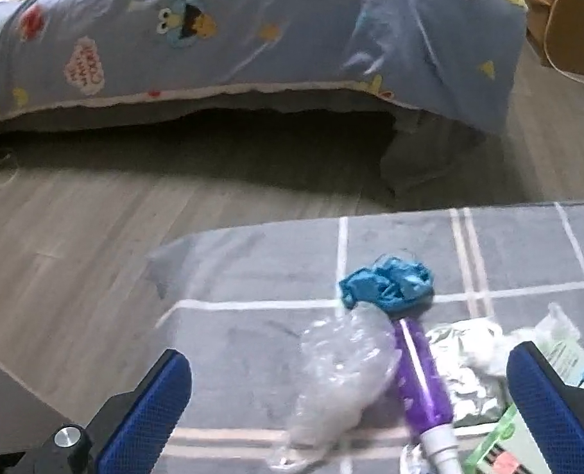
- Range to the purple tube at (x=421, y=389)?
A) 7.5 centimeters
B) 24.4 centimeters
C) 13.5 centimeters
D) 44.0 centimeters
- B
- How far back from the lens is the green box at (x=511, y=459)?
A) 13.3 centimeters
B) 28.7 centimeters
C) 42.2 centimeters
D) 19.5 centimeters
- D
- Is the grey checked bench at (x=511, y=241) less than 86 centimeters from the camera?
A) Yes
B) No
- A
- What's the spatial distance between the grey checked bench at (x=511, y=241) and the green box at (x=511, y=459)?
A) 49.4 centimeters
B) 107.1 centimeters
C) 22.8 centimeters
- C
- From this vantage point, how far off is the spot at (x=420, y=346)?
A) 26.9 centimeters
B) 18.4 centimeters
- A
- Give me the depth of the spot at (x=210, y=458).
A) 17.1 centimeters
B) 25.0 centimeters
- B
